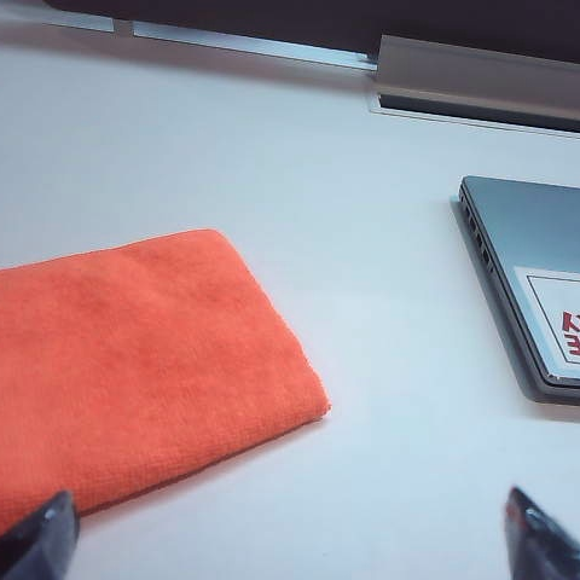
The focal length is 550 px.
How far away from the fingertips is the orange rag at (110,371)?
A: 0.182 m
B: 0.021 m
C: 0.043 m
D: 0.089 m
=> A: 0.182 m
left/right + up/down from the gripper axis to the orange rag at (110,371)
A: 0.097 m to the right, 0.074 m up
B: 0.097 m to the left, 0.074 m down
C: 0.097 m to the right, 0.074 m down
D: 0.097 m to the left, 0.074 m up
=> B: 0.097 m to the left, 0.074 m down
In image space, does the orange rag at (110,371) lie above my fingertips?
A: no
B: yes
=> B: yes
